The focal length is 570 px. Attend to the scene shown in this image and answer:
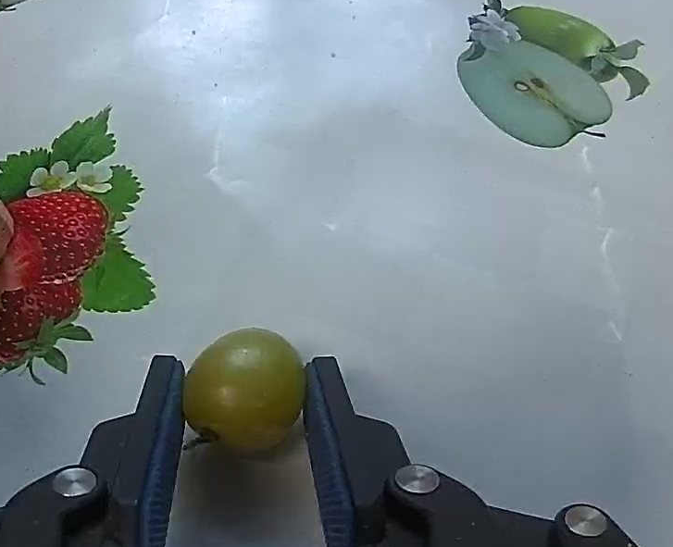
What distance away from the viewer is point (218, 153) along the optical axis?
0.566 feet

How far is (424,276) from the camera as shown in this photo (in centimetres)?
15.1

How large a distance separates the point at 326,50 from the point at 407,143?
2.13 inches

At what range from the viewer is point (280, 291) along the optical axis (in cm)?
14.8

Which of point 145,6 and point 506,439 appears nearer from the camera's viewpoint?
point 506,439

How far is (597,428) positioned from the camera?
13.0cm

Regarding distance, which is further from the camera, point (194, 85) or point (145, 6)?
point (145, 6)

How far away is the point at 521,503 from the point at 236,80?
16.0 cm

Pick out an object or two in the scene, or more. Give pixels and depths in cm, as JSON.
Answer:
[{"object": "green grape-like fruit", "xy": [244, 391], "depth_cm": 11.2}]

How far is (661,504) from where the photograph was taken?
0.12 meters

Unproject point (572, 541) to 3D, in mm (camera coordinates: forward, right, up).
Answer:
(70, 35, -38)

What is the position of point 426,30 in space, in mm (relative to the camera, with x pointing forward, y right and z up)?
(207, 38, 94)

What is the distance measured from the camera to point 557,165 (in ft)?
0.57

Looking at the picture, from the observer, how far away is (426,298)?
0.486ft

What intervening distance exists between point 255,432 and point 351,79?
0.424 feet

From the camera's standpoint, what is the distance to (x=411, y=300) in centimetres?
14.8

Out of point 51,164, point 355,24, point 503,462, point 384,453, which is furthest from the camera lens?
point 355,24

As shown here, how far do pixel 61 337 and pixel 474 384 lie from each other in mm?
107
